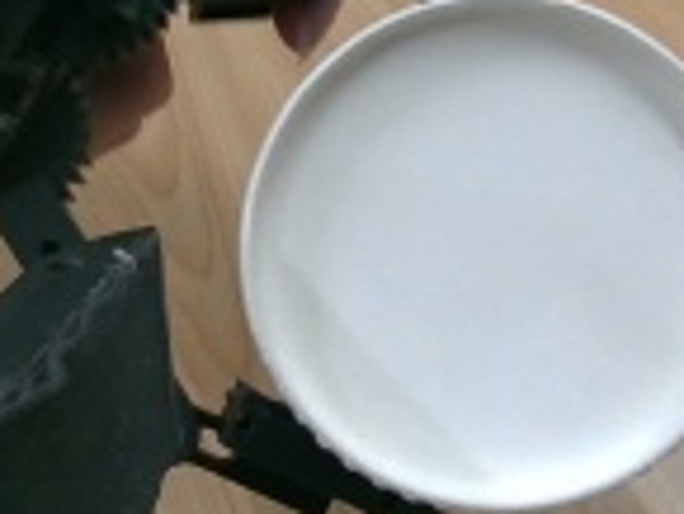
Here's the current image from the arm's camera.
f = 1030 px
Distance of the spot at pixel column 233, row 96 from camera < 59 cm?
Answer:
Yes.
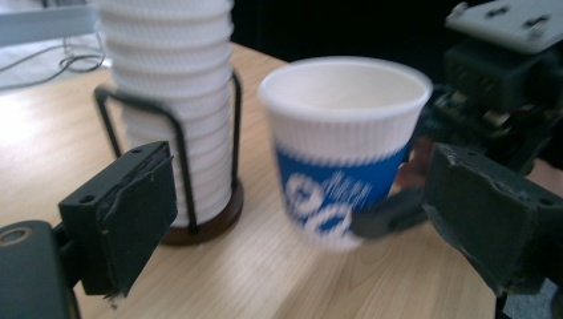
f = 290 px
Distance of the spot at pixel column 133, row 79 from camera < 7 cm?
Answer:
No.
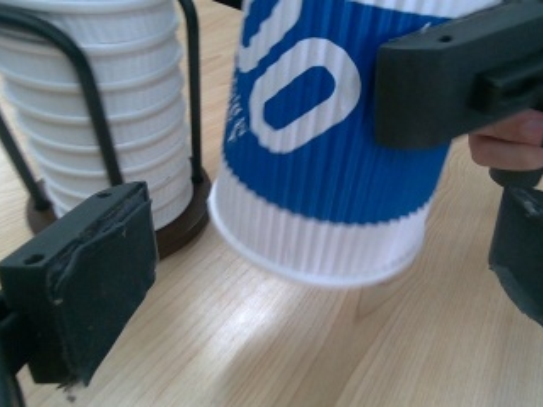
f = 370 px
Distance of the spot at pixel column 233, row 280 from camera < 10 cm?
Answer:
No.
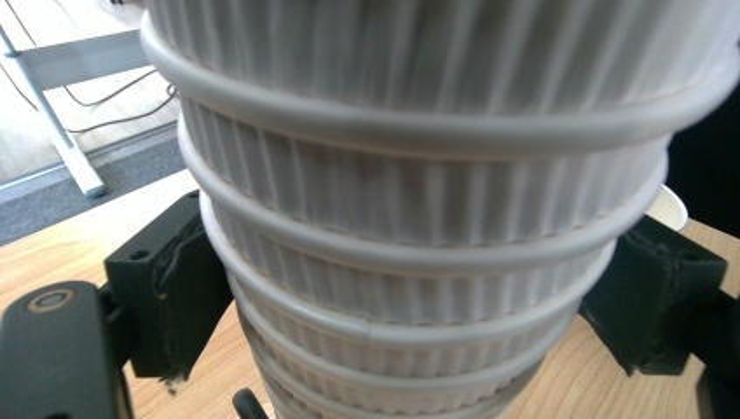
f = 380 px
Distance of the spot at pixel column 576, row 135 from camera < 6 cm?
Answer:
Yes.
